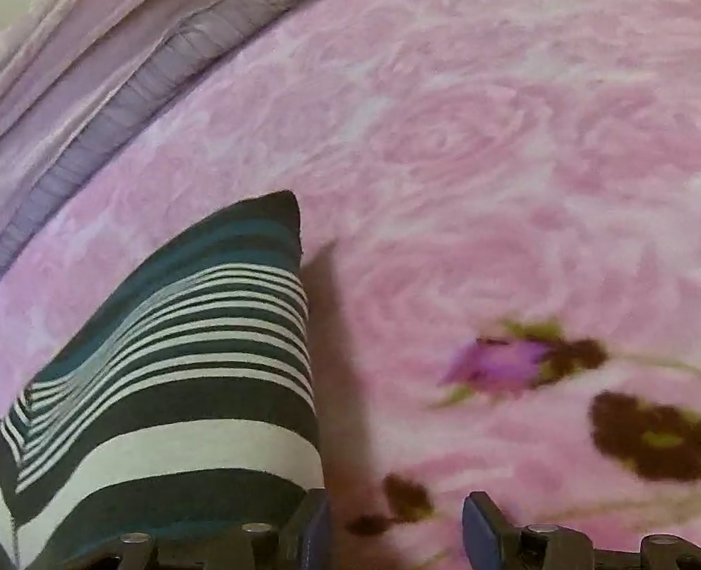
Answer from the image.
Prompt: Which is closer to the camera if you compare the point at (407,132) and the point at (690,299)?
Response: point at (690,299)

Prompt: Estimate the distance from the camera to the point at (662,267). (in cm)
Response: 17.6

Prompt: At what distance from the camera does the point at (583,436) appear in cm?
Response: 15.7

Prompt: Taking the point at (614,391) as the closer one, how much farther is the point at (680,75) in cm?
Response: 6.5

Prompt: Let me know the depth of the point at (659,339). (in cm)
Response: 16.1

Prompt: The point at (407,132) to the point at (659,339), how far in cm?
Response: 19.8

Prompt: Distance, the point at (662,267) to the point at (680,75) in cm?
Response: 12.3

